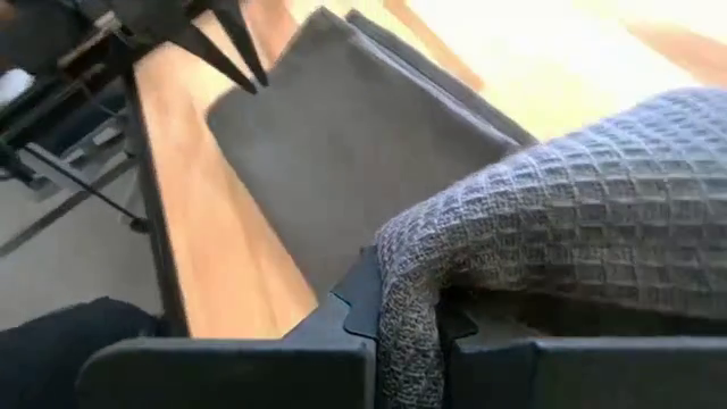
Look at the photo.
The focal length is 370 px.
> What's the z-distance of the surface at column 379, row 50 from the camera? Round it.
31 centimetres.
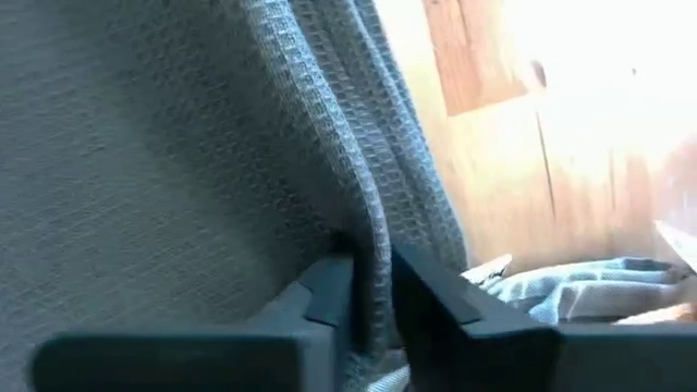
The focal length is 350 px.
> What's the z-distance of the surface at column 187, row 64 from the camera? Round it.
10 centimetres.
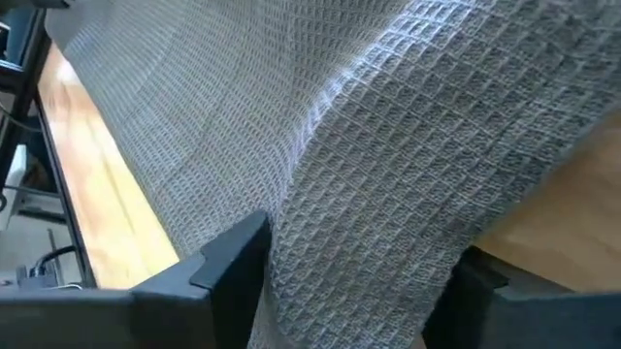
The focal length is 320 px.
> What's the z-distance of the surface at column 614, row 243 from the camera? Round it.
7 centimetres.
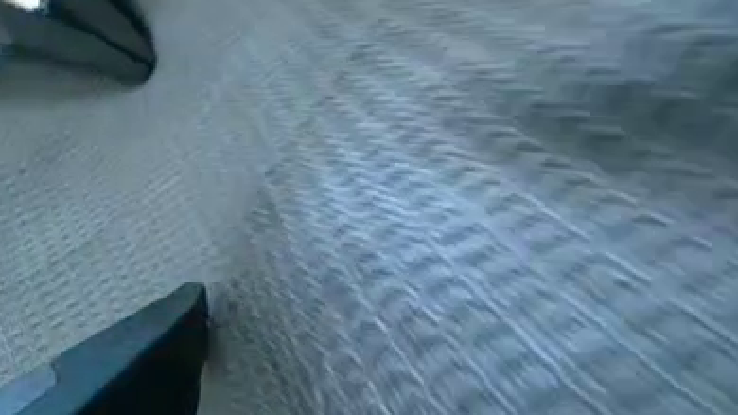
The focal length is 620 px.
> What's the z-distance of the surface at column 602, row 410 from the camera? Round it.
8 centimetres.
